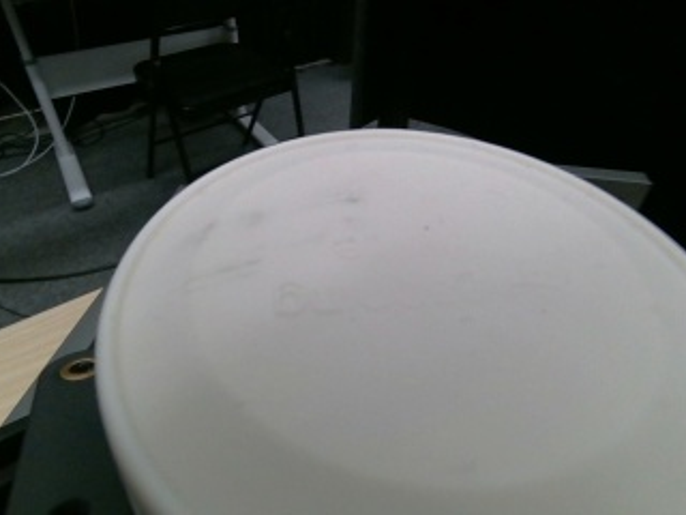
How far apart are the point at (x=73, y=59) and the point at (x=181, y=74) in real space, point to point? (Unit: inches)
My estimate is 26.9 inches.
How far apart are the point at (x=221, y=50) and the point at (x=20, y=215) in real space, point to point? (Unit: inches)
My estimate is 44.1 inches.
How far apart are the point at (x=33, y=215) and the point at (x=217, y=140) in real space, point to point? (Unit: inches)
My estimate is 37.3 inches.
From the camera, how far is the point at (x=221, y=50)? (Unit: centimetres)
202.6 centimetres or so.
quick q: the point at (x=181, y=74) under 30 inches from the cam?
No.
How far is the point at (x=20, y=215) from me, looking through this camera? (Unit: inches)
About 74.2 inches.
